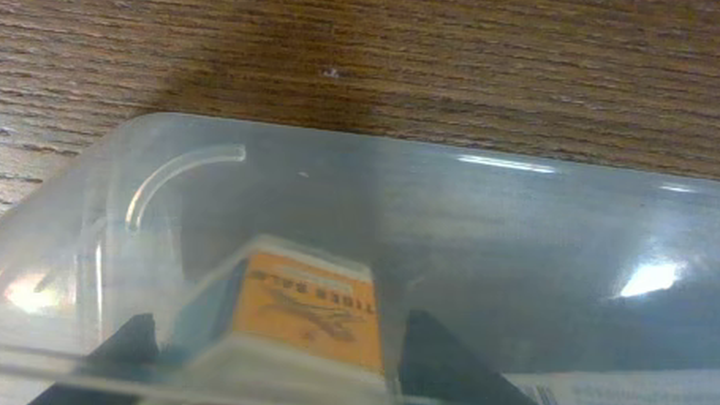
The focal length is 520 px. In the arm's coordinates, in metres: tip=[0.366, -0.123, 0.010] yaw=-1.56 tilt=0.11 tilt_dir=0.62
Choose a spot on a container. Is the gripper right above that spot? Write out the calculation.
Container: at (584, 309)
Where the gripper would land: (286, 284)
Gap right in the picture ≈ 0.064 m
Gap up in the picture ≈ -0.003 m
Picture right, in the arm's axes = (cos(yaw), sin(yaw)) = (cos(-1.56), sin(-1.56)) = (0.011, -1.000)
Picture up, in the arm's axes = (-sin(yaw), cos(yaw)) = (1.000, 0.011)
Move = gap right × picture right + gap up × picture up = 0.064 × (0.011, -1.000) + (-0.003) × (1.000, 0.011) = (-0.002, -0.064) m
Target = tip + move = (0.366, -0.123) + (-0.002, -0.064) = (0.364, -0.187) m
Distance to move = √((-0.002)² + (-0.064)²) = 0.064 m
Lined up (within 0.02 m)? 0.064 ≥ 0.02, so no
